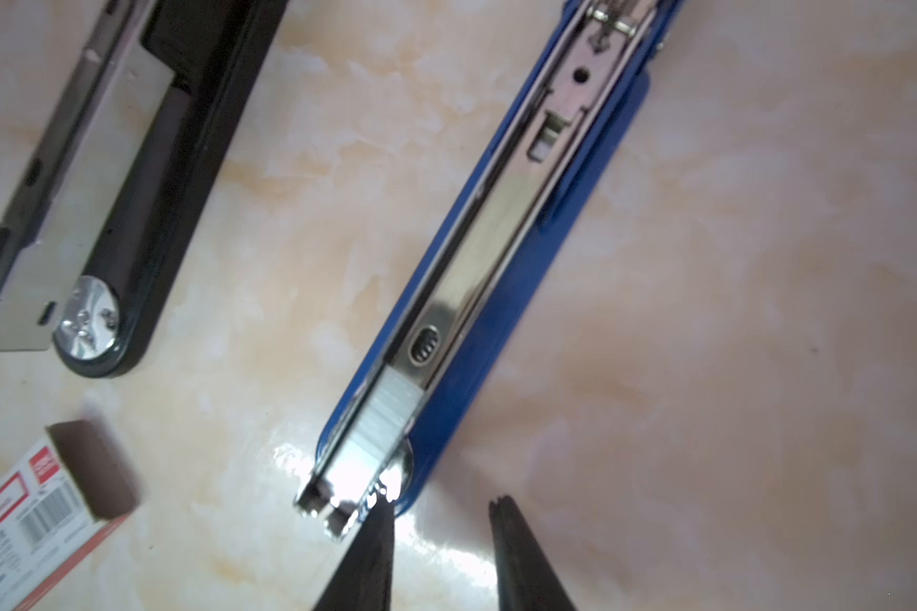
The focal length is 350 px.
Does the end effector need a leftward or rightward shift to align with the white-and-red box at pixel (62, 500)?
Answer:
left
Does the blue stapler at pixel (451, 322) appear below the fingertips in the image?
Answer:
no
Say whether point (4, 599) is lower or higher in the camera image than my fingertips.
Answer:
lower
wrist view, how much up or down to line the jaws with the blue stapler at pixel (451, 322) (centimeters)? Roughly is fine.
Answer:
up 5 centimetres
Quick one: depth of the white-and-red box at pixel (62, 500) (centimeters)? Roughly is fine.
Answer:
13 centimetres
